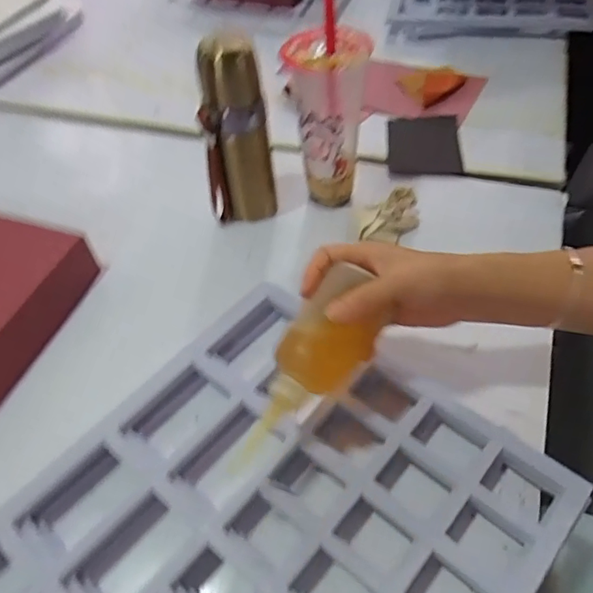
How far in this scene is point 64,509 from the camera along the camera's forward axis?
0.401m

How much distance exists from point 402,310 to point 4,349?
1.192ft

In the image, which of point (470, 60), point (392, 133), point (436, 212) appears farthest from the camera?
point (470, 60)

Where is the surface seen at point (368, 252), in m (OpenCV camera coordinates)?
(0.056, -0.030, 0.393)

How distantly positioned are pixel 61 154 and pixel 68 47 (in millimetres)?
352

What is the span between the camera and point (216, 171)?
58.8cm

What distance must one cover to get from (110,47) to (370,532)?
103.6 centimetres

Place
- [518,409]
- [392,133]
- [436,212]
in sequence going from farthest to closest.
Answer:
[392,133] → [436,212] → [518,409]

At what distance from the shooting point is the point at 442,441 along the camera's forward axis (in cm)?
42.8

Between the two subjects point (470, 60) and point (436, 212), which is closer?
point (436, 212)

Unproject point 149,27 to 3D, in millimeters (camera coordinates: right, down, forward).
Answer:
(-287, -519, 1074)

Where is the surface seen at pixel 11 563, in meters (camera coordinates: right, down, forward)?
(-0.209, 0.197, 0.351)

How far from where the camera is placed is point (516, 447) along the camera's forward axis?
38.7cm

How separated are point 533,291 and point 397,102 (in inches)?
20.25

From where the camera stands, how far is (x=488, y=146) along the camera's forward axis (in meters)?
0.731

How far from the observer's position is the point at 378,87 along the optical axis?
0.793 meters

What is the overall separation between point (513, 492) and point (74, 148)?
74.4 cm

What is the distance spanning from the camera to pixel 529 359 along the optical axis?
0.478 meters

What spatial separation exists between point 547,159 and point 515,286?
1.468 feet

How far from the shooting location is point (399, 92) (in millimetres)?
797

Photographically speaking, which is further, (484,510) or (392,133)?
(392,133)

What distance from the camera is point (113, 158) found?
78.7cm

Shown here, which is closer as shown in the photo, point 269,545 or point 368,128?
point 269,545
